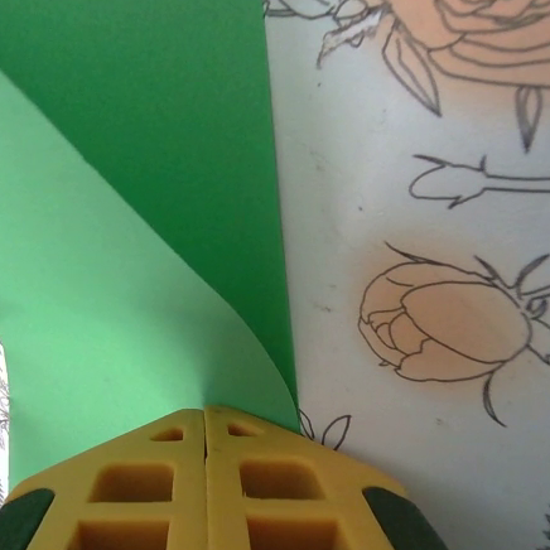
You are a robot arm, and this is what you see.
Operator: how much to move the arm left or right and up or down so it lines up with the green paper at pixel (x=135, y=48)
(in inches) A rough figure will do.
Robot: 0 in left, 3 in up
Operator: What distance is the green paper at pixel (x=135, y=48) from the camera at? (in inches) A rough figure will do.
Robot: 3 in
